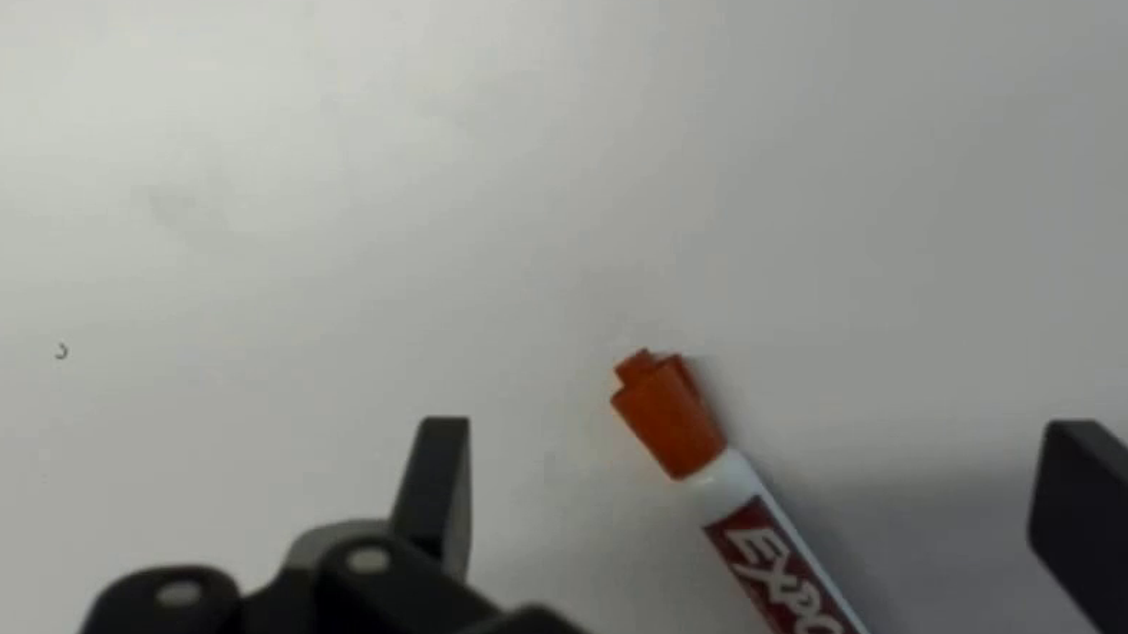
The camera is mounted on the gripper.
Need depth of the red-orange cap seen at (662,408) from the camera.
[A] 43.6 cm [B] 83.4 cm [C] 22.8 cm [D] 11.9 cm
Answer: [C] 22.8 cm
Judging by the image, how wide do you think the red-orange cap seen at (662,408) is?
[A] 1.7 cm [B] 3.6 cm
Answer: [A] 1.7 cm
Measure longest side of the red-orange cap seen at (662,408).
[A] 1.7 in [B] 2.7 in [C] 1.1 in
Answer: [C] 1.1 in
